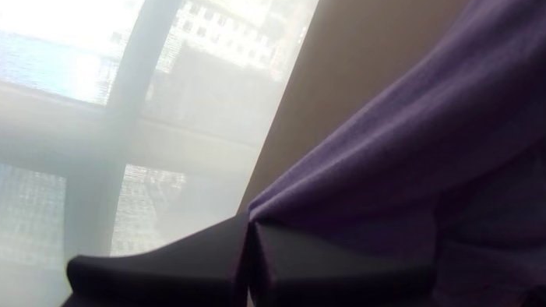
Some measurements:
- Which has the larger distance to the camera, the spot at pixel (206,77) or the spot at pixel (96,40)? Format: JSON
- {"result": "spot at pixel (206,77)"}
